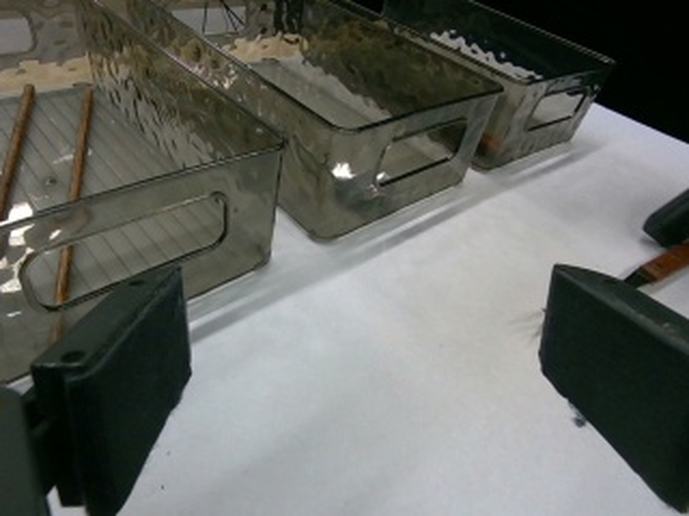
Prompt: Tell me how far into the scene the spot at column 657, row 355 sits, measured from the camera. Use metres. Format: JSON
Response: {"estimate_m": 0.073}

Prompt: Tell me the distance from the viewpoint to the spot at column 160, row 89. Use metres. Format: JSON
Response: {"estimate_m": 0.286}

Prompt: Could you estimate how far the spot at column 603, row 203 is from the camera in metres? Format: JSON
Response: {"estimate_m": 0.387}

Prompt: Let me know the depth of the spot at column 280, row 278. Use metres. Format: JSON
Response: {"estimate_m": 0.256}

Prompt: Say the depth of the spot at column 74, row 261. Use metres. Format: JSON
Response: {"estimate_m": 0.235}

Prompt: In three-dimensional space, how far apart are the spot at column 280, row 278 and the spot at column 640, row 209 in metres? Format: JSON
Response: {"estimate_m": 0.313}

